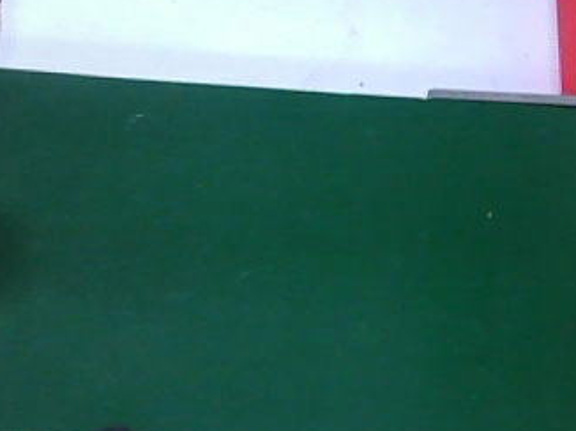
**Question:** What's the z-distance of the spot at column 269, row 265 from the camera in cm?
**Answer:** 31.9

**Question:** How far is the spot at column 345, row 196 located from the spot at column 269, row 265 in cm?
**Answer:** 4.1

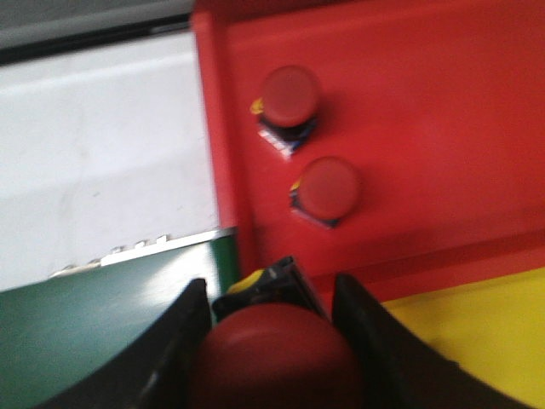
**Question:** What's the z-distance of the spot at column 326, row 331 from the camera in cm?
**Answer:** 9.1

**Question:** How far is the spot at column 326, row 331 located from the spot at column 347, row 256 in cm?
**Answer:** 23.0

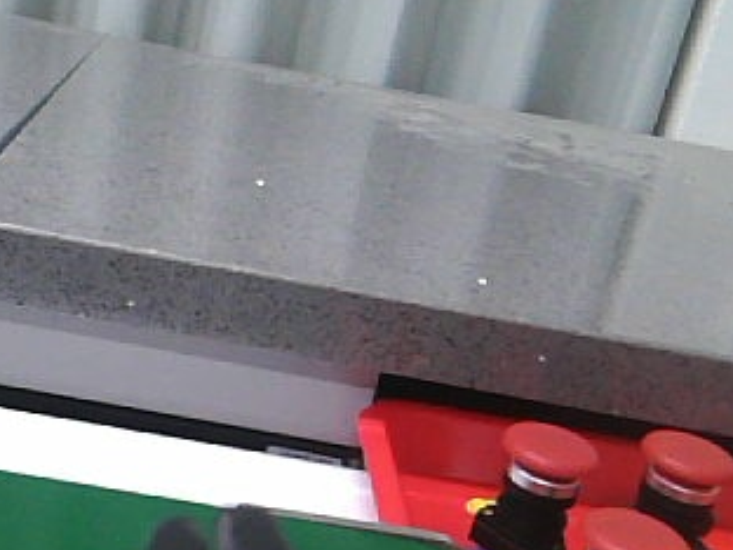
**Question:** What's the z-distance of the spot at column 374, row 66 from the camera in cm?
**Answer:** 113.0

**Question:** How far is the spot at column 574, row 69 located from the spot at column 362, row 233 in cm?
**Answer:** 60.7

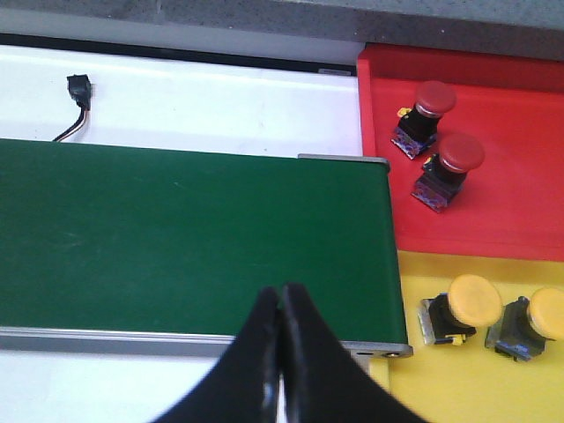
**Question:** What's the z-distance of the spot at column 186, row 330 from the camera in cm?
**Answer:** 28.7

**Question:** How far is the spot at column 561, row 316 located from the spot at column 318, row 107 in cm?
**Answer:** 30.1

